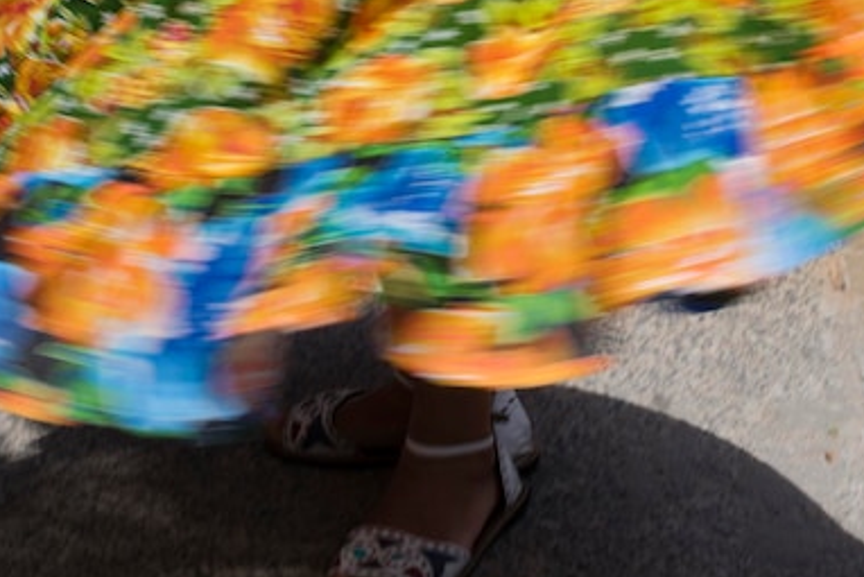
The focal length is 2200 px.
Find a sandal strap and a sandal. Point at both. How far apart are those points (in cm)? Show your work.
Sandal strap: at (401, 560), depth ≈ 178.4 cm
Sandal: at (340, 451), depth ≈ 191.2 cm
Difference in the image plane ≈ 9.7 cm
Depth difference = 191.2 - 178.4 = 12.8 cm
Total distance = √(difference in the image plane² + depth difference²) = √(9.7² + 12.8²) = 16.1 cm
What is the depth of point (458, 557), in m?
1.797
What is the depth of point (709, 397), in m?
1.992
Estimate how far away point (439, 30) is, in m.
1.403
